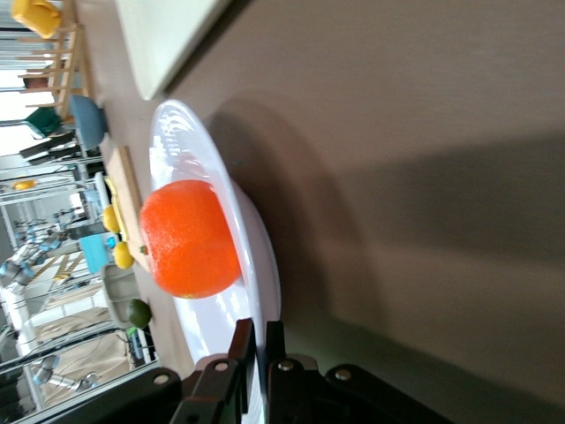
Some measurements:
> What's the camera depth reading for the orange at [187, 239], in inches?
7.1
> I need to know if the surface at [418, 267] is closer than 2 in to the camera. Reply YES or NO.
NO
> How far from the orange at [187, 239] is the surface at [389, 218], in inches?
4.2
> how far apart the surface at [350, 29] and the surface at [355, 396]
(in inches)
4.6
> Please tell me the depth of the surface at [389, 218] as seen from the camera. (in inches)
4.7
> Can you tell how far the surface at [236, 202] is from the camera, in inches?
5.8
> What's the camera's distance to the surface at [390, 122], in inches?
4.3
